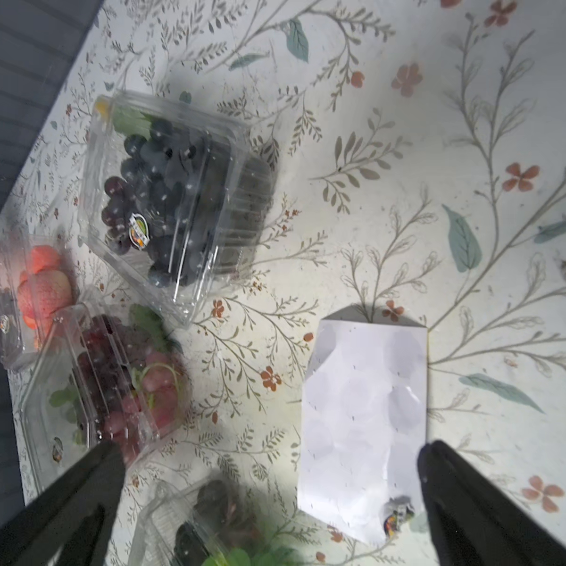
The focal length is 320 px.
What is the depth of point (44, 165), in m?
0.53
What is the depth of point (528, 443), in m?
0.15
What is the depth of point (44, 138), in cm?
52.0
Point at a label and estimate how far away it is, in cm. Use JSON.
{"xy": [137, 222], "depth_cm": 22.4}
